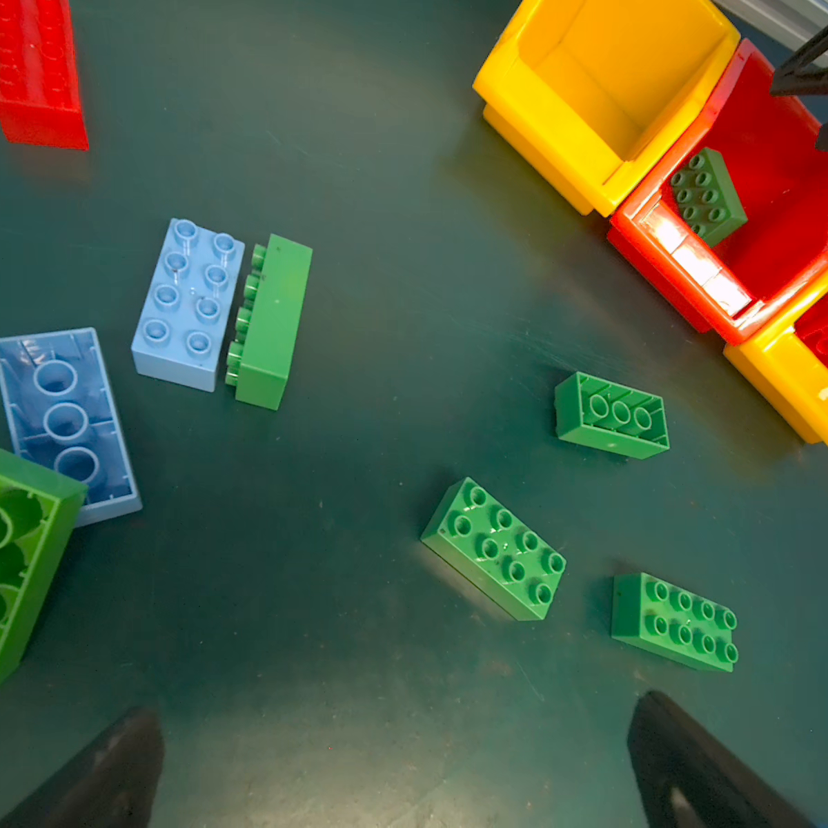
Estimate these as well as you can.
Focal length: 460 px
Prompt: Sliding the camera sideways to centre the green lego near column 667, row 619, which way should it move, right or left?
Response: Right

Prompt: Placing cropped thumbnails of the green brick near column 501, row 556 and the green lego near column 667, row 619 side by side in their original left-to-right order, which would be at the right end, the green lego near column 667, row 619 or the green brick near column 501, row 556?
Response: The green lego

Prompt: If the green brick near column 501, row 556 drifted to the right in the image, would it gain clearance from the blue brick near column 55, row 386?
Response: Yes

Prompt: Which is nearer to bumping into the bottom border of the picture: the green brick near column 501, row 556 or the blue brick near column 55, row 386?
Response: The green brick

